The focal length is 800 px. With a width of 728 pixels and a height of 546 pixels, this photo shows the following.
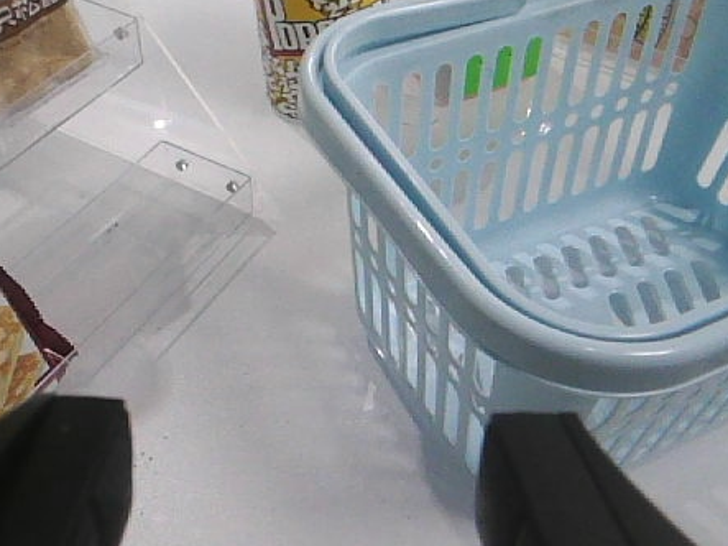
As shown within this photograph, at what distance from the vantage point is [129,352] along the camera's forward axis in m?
0.482

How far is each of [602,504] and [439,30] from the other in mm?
354

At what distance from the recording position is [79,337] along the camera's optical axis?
48.8 centimetres

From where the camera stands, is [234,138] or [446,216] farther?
[234,138]

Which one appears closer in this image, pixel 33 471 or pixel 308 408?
pixel 33 471

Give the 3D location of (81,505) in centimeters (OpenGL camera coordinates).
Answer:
(-3.1, -2.6, -8.8)

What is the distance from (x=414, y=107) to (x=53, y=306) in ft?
0.851

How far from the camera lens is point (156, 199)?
1.883 ft

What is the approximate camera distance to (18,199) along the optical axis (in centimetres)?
56.8

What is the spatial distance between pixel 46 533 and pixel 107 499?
16 mm

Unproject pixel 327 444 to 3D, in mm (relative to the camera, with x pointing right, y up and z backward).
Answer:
(-20, -95, -446)

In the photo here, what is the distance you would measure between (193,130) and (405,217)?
37.1 centimetres

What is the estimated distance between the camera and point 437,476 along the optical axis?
437 millimetres

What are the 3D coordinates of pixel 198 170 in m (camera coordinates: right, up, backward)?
(-0.124, 0.077, -0.595)

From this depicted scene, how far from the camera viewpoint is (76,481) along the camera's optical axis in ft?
0.302

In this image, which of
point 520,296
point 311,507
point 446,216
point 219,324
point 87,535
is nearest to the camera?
point 87,535

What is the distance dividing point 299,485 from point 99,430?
33.9 centimetres

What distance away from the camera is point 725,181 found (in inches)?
21.27

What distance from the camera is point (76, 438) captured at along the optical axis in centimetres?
10.1

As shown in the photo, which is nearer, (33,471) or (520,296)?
(33,471)

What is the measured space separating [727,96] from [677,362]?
0.310 meters

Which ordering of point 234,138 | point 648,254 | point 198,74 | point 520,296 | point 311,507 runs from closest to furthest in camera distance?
point 520,296
point 311,507
point 648,254
point 234,138
point 198,74

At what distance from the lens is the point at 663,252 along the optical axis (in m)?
0.544
